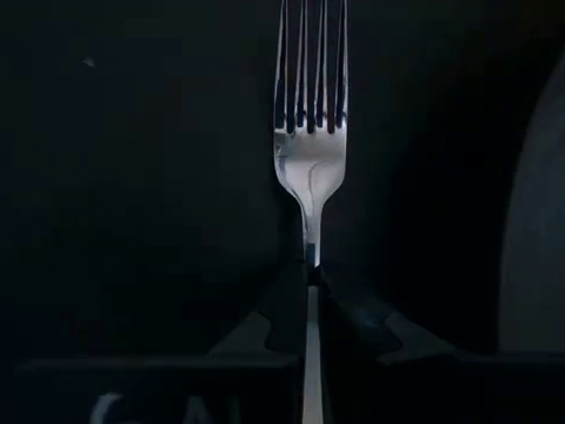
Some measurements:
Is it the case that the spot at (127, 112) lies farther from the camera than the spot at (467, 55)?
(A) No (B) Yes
A
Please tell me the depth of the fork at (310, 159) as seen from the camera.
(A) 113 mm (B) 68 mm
A
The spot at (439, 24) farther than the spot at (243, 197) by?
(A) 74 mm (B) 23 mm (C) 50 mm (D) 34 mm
B
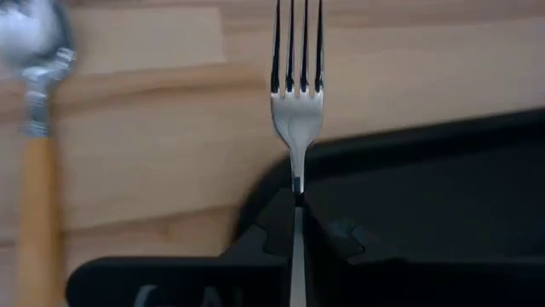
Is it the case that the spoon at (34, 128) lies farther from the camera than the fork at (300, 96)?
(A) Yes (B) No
A
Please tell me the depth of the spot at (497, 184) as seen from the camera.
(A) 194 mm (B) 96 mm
A
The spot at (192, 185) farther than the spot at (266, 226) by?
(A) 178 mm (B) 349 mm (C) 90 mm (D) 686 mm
C
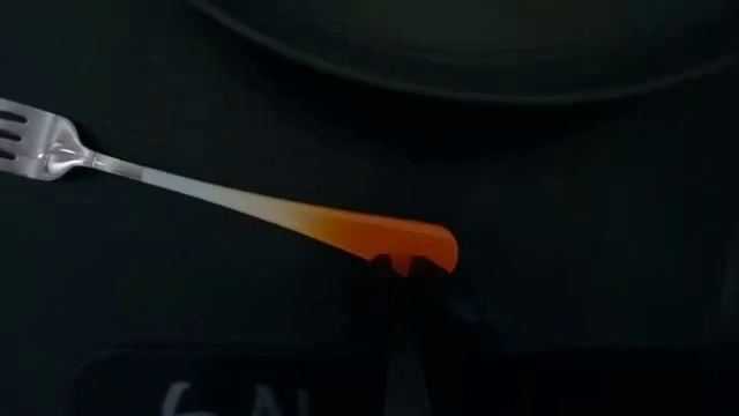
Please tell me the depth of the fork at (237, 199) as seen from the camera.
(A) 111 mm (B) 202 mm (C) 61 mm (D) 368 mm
A
